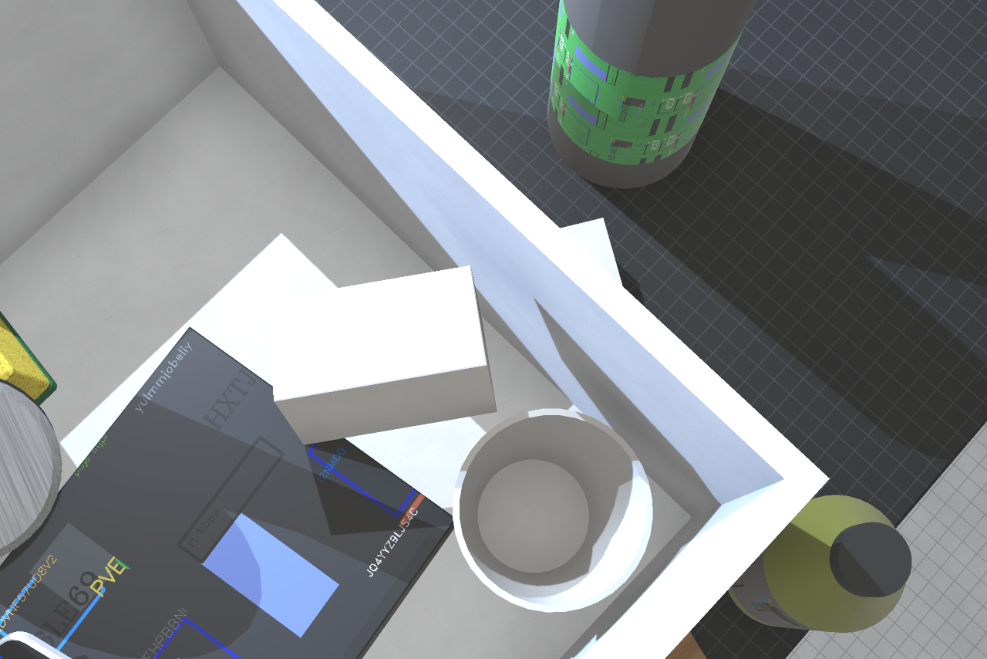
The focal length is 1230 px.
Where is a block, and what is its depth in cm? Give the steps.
Location: (380, 356)
Opposite edges: (272, 374), (484, 338)
Size in pixels = √((484 − 272)² + (374 − 338)²) = 215 px
True size ≈ 9.1 cm
Depth = focal length × true size / size in pixels = 1230 × 9.1 / 215 = 52.1 cm
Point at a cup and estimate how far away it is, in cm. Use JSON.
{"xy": [552, 510], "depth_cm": 63.1}
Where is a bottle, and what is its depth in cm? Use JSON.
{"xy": [827, 569], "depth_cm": 51.7}
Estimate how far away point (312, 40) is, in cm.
49.7
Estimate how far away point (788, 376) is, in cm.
68.7
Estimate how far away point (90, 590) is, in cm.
54.9
